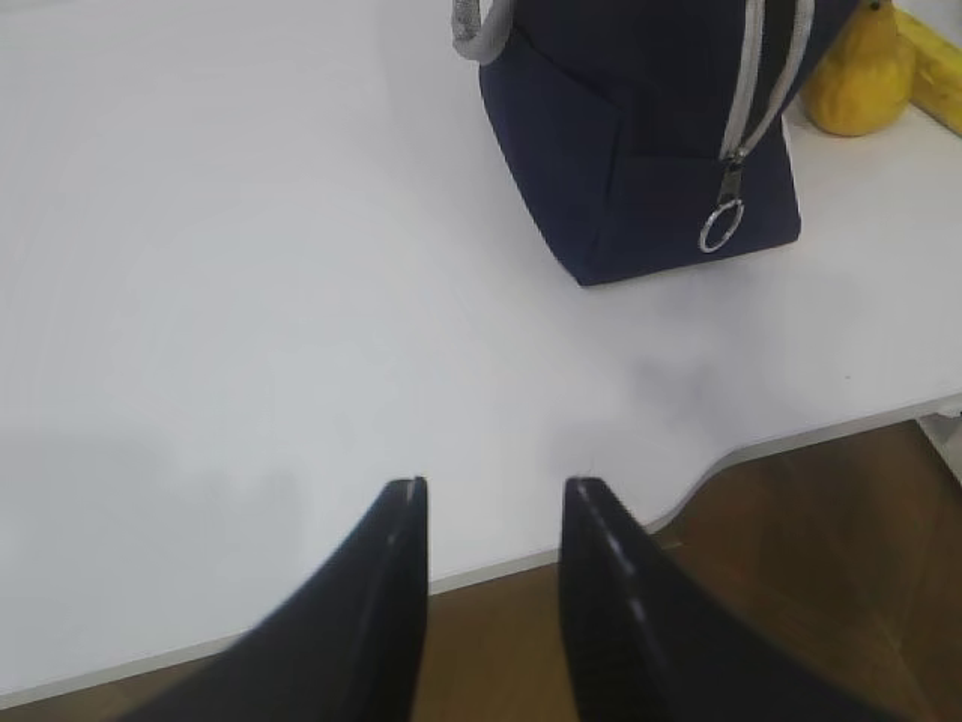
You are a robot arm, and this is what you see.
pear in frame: yes
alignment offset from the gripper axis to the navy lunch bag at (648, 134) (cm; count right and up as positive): (7, 4)
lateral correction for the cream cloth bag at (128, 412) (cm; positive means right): no cream cloth bag visible
